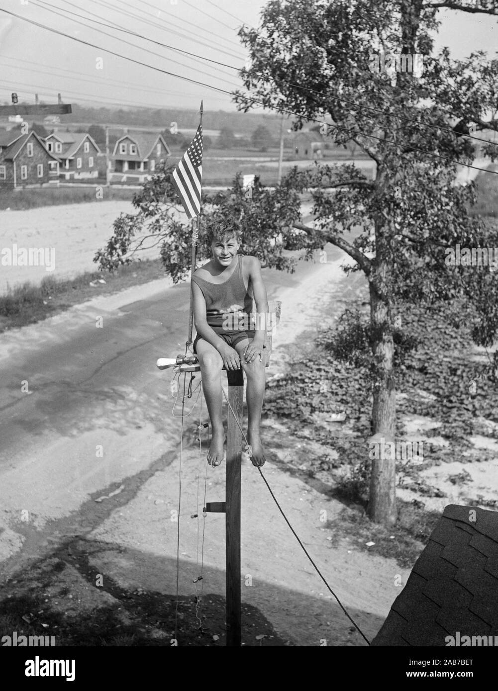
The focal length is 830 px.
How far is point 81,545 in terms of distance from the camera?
1281cm

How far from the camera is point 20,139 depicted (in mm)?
48781

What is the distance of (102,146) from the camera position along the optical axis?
236 ft

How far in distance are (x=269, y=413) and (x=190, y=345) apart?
10581 mm

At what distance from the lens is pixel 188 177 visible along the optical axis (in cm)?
913

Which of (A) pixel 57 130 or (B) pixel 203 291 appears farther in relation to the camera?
(A) pixel 57 130

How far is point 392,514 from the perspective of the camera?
1477cm

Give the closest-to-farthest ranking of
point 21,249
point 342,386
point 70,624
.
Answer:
1. point 70,624
2. point 342,386
3. point 21,249

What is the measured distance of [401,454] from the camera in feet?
56.1

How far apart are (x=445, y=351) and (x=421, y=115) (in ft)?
37.0

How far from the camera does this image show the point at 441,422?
60.7 ft

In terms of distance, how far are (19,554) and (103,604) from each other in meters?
1.84

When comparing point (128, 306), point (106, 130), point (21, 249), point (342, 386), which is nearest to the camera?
point (342, 386)

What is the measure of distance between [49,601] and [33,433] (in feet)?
17.4

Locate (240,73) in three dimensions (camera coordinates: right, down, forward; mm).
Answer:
(-138, -4434, 13492)

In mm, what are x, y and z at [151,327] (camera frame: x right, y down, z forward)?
(-2738, -510, 23234)

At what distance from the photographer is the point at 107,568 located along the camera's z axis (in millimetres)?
12211

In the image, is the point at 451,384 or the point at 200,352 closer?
the point at 200,352

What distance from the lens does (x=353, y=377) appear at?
20734 millimetres

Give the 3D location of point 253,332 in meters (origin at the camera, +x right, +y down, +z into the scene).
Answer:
(0.05, -0.12, 7.68)

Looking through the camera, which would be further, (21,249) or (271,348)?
(21,249)

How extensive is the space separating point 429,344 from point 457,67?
37.0 ft

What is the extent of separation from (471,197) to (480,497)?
5.55 meters
